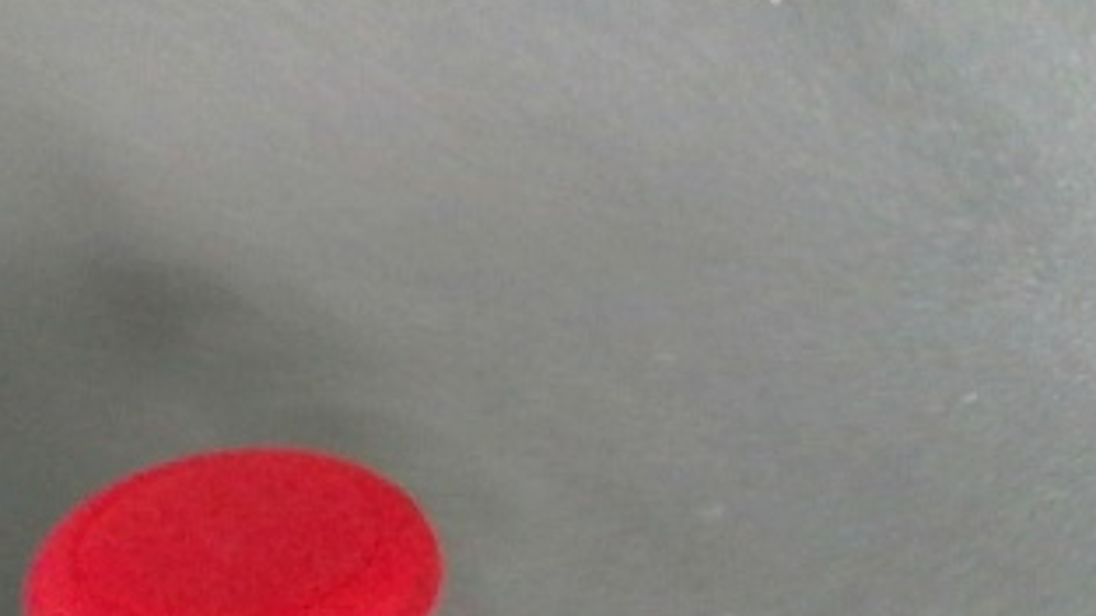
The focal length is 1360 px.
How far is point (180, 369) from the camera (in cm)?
17.5
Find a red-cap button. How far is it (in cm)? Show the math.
Position in the image: (225, 586)
Edges: (26, 586), (439, 586)
Size in pixels = 439 - 26 = 413 px
Physical size: about 3.8 cm
Distance = focal length * physical size / size in pixels = 1360 * 3.8 / 413 = 12.5 cm
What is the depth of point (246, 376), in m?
0.175
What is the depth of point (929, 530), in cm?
17.7
